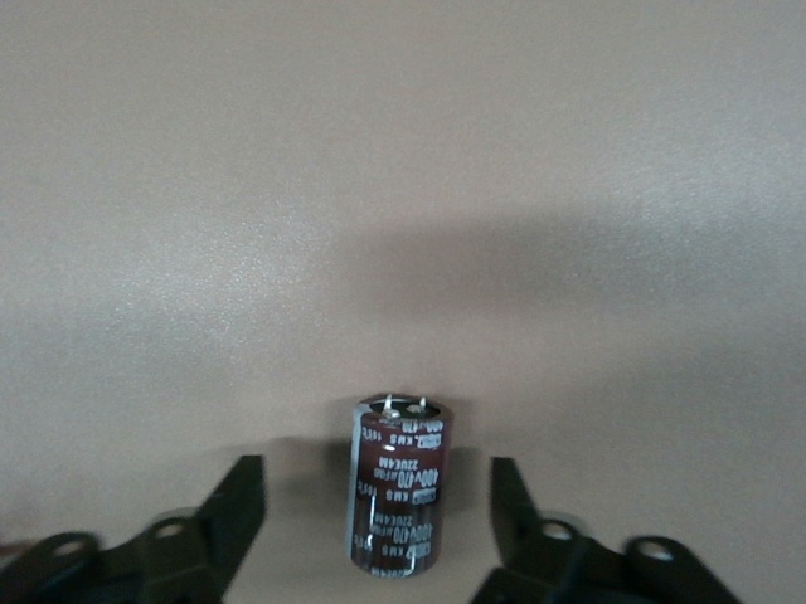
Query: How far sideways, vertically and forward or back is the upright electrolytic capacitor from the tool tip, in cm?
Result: right: 0.8 cm, up: 1.4 cm, back: 2.8 cm
